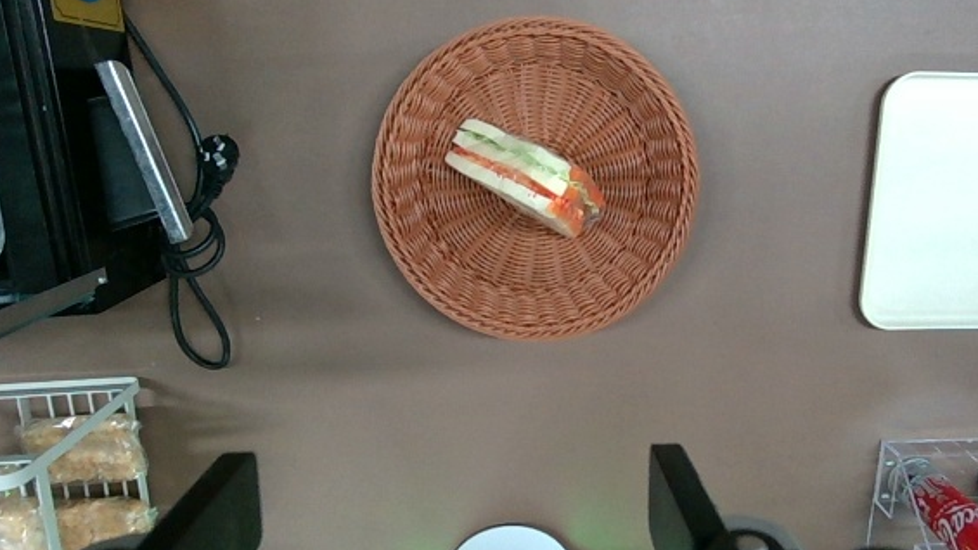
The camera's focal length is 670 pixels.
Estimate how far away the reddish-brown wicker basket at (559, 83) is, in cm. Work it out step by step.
Actual size ≈ 29.2 cm
Opposite edges: (373, 178), (696, 178)
Size in the image = 696 - 373 = 323 px
Distance = focal length × actual size / size in the image = 670 × 29.2 / 323 = 60.6 cm
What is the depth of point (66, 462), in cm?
64.0
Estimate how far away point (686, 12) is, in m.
0.636
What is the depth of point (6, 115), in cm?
47.5
